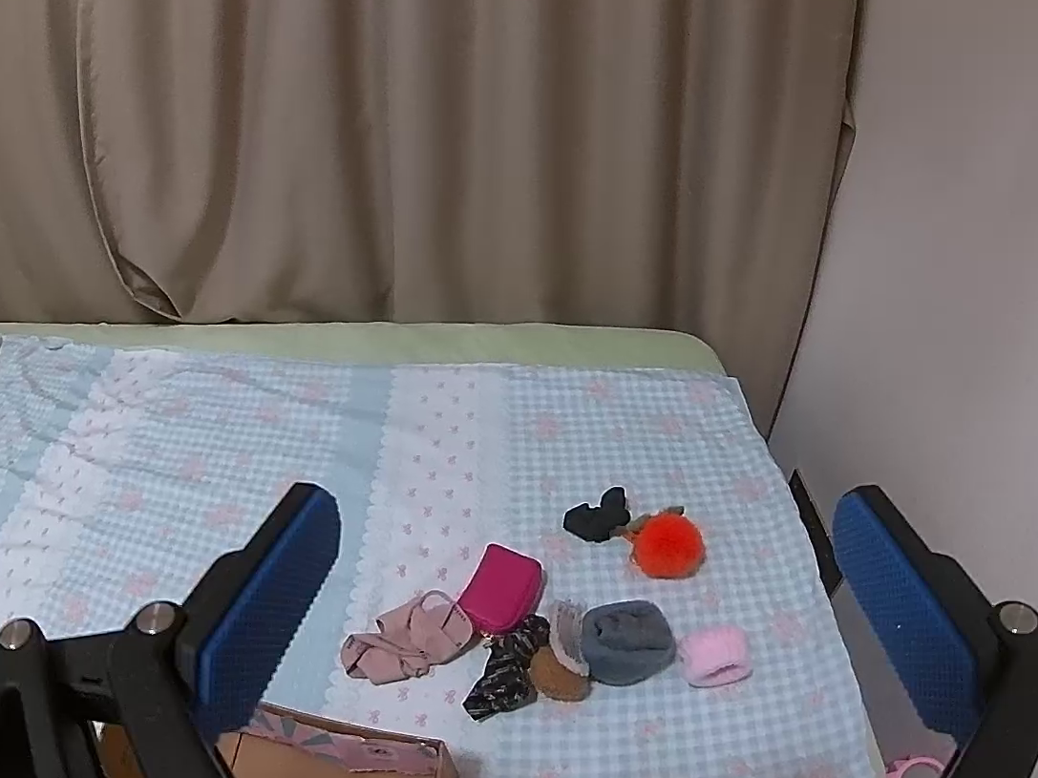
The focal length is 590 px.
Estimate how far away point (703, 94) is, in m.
0.889
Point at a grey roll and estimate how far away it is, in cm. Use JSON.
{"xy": [627, 642], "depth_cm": 49.7}
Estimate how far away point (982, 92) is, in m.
0.492
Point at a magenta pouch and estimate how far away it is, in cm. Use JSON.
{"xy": [498, 587], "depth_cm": 57.4}
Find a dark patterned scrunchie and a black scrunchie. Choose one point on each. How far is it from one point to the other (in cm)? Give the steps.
Dark patterned scrunchie: at (505, 671), depth ≈ 50.1 cm
Black scrunchie: at (596, 518), depth ≈ 67.5 cm
Difference across the image ≈ 14.2 cm
Depth difference = 67.5 - 50.1 = 17.4 cm
Total distance = sqrt(difference across the image^2 + depth difference^2) = sqrt(14.2^2 + 17.4^2) = 22.5 cm
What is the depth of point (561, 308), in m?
1.099
